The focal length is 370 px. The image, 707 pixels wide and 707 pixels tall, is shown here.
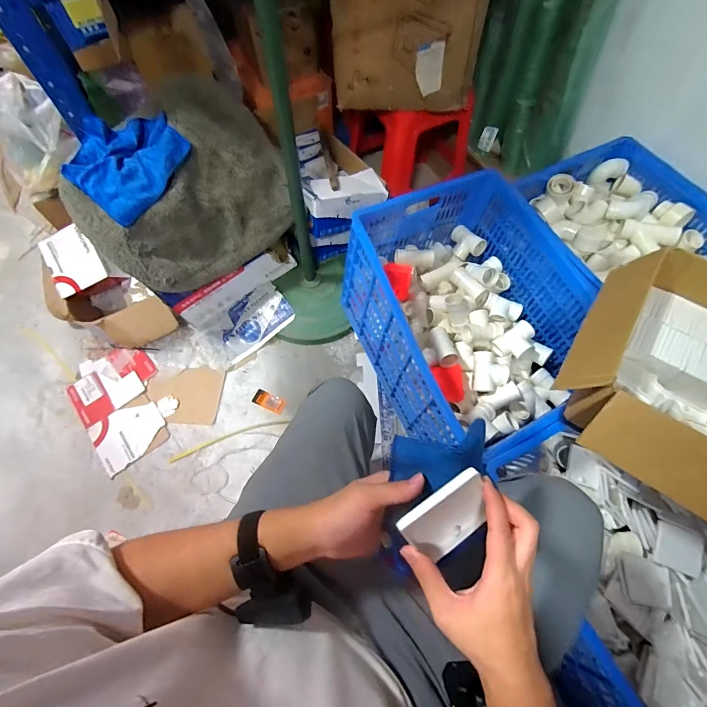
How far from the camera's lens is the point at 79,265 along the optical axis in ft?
3.687

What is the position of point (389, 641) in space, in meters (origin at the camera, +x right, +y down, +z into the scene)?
(0.041, 0.325, 0.421)

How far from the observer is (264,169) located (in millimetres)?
1038

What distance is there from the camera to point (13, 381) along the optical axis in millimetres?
1227

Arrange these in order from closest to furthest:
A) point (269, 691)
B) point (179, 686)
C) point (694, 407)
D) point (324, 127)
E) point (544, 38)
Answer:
point (179, 686)
point (269, 691)
point (694, 407)
point (544, 38)
point (324, 127)

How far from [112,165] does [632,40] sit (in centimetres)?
138.4

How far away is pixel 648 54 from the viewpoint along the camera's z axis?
100.6 centimetres

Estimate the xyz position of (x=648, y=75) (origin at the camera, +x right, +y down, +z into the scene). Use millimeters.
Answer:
(821, -775, 1037)

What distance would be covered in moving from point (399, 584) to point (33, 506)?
1091mm

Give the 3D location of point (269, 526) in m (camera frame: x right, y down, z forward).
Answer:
(-0.081, 0.167, 0.359)

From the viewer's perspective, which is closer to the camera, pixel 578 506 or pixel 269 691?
pixel 269 691

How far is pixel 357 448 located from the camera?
594mm

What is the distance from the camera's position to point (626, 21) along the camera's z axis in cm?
97.6

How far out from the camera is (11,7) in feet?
2.411

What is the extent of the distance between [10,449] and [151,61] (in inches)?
46.48

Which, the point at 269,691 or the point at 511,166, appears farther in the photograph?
the point at 511,166

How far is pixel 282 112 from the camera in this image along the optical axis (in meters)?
0.758

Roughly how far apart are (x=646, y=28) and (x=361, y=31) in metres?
0.761

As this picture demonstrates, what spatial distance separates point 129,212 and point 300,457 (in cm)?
76.4

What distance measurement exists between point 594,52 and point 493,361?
869mm

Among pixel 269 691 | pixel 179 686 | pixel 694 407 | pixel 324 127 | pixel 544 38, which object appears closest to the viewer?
pixel 179 686

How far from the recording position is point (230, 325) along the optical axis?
49.78 inches

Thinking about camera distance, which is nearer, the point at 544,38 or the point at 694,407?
the point at 694,407
